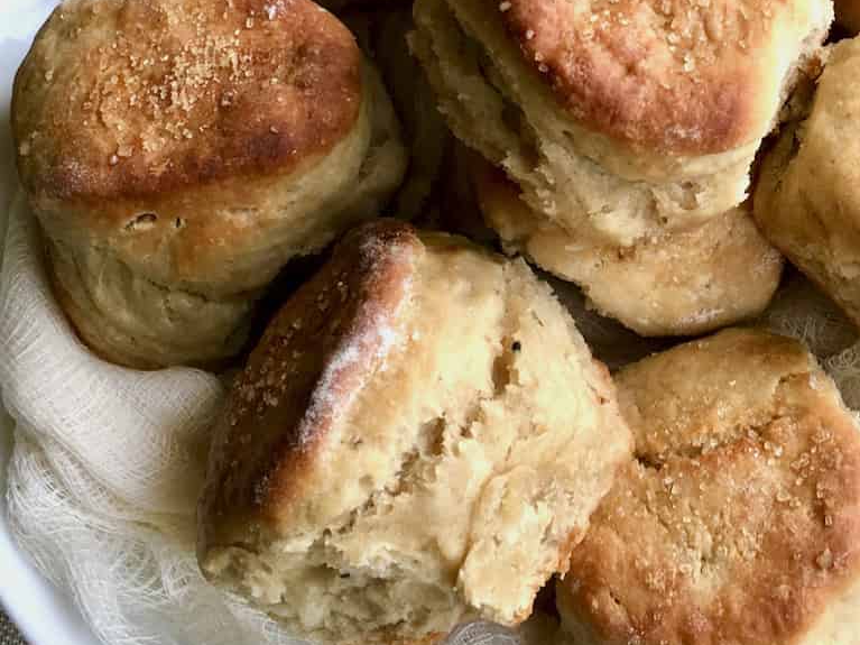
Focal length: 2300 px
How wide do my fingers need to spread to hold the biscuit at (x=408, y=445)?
6.4 cm

